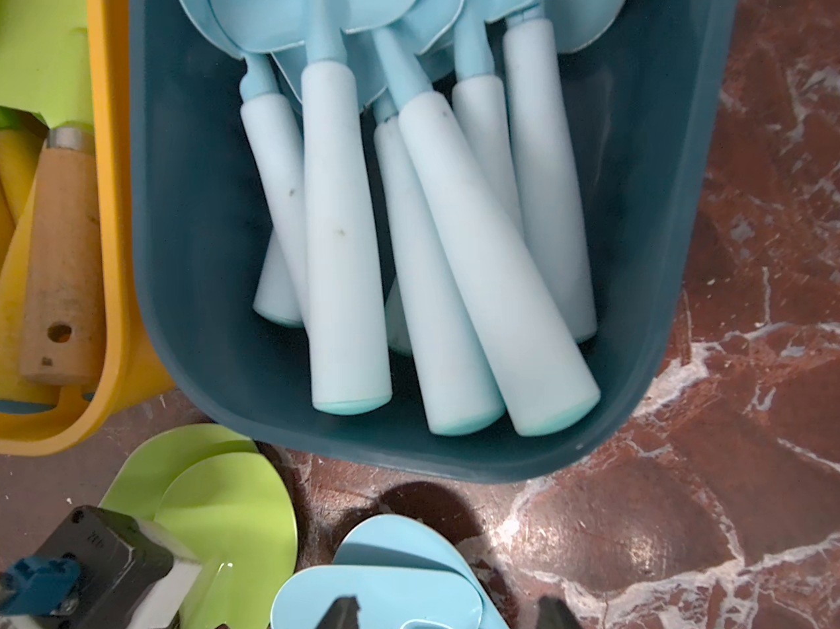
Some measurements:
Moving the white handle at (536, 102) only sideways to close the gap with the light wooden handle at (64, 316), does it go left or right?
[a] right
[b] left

b

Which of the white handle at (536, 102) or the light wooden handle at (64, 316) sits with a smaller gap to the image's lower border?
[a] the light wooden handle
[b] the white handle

a

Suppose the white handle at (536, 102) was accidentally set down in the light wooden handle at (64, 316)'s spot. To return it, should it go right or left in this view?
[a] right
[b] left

a

